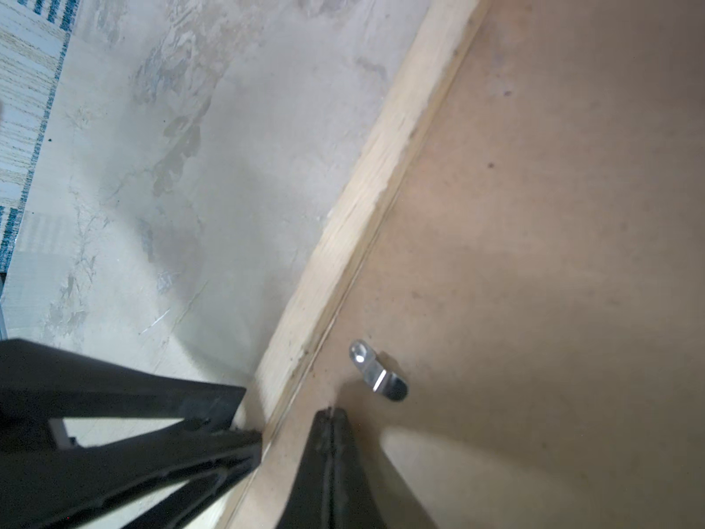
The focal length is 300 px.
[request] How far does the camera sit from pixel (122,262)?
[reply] ~20.9 centimeters
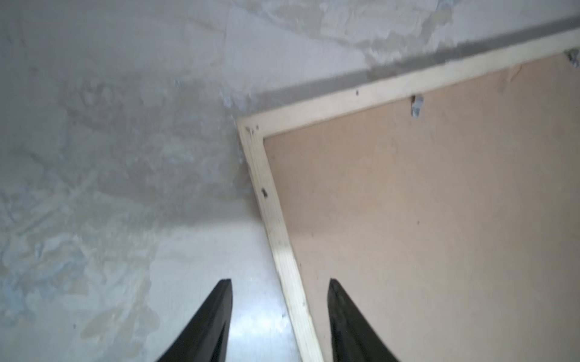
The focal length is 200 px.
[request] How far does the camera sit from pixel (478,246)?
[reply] ~17.6 centimeters
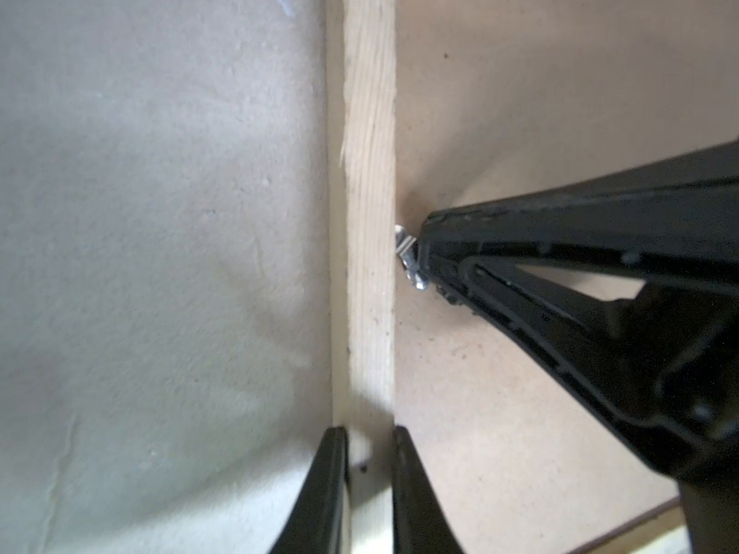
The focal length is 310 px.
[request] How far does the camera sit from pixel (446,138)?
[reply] ~10.1 centimeters
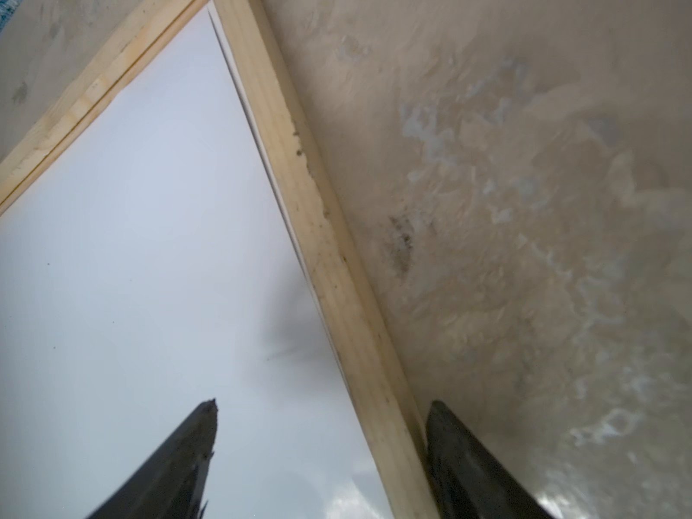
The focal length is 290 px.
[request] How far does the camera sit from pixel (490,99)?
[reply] ~10.6 centimeters
